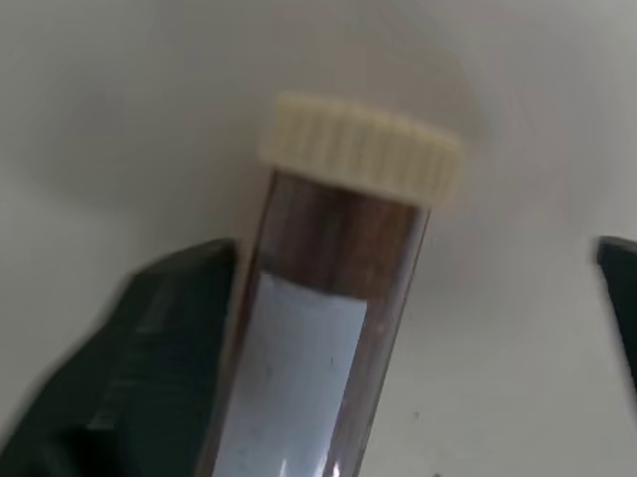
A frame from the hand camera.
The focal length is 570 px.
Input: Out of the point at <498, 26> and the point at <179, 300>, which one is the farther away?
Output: point at <498, 26>
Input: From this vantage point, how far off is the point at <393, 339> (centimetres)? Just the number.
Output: 10.2
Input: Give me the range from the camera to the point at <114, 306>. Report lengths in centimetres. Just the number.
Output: 7.8
